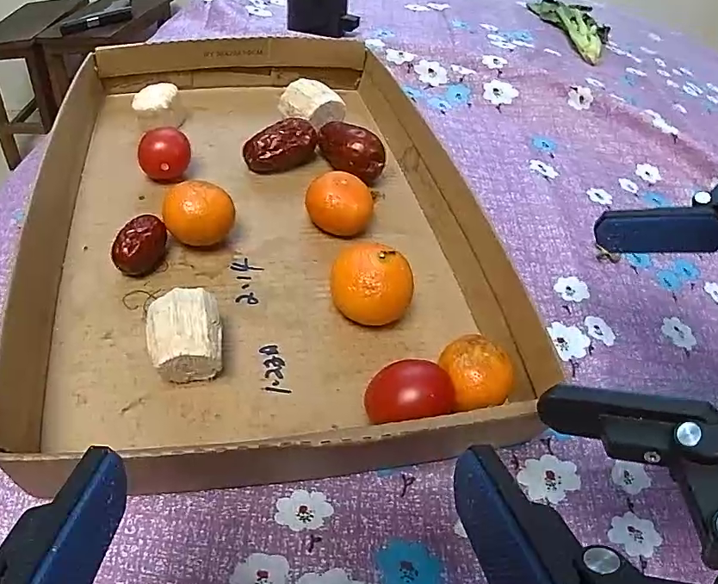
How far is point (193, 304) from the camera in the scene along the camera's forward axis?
19.1 cm

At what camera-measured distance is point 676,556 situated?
0.568 ft

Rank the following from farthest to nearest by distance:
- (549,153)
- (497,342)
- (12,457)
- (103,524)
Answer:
(549,153)
(497,342)
(12,457)
(103,524)

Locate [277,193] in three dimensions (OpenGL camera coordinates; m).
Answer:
(-0.043, 0.054, -0.282)

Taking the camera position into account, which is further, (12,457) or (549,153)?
(549,153)

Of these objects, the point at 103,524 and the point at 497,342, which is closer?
the point at 103,524

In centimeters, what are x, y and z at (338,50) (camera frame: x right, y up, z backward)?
(-1.1, 17.7, -36.2)

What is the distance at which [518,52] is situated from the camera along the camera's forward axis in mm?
493

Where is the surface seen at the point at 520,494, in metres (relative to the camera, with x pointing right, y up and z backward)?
(0.032, -0.038, -0.093)

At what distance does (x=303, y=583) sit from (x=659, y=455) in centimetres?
11.7

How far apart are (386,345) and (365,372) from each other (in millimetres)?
17

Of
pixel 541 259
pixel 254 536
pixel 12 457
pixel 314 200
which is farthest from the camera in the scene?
pixel 541 259

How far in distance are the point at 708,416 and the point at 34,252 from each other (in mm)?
249

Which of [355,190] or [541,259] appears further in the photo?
[541,259]

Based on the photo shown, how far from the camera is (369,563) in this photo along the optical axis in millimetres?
163

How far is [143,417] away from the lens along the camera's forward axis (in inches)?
7.25

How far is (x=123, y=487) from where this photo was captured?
0.102 m

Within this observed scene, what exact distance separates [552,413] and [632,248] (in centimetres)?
9.0

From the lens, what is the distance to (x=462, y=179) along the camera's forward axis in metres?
0.264

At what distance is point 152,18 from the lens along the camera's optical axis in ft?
4.126

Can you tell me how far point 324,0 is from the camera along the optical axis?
0.428 m

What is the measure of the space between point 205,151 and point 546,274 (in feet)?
0.682

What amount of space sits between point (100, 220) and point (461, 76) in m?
0.300
